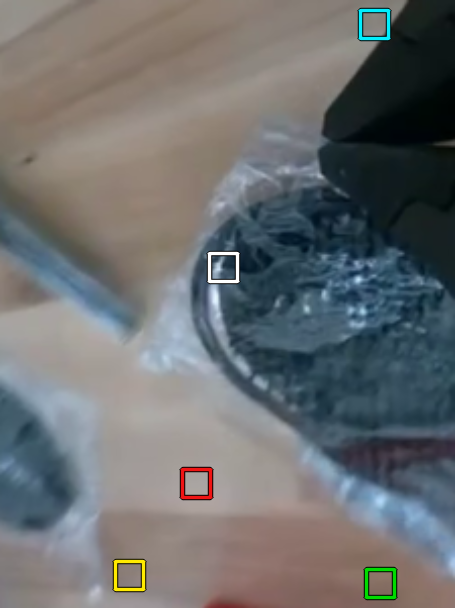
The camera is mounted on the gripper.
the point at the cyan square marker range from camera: 11.2 centimeters.
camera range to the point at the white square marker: 14.5 centimeters.
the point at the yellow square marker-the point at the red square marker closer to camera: The point at the red square marker.
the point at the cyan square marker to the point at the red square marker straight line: 15.7 centimeters.
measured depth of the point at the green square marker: 19.7 centimeters.
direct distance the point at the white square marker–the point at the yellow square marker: 16.8 centimeters.
